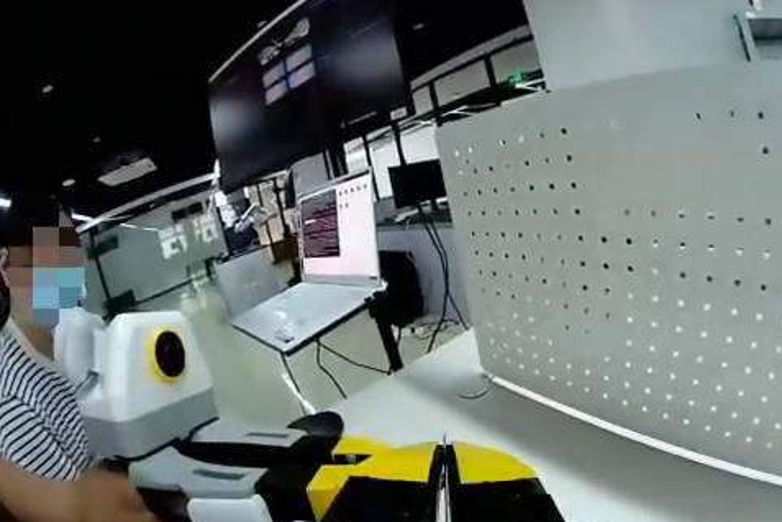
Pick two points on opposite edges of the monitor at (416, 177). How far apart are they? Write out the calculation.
Real size ~ 34.2 cm
Edges: (413, 162), (421, 203)
Apparent size = sqrt((421 - 413)**2 + (203 - 162)**2) = 42 px
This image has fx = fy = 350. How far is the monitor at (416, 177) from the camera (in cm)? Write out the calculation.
Depth = focal length * real size / apparent size = 350 * 34.2 / 42 = 285.0 cm
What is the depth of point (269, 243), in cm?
412.0
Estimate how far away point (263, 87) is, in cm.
61.2
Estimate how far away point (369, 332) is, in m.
2.77
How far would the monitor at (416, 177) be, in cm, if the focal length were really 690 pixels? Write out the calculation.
Depth = focal length * real size / apparent size = 690 * 34.2 / 42 = 561.9 cm
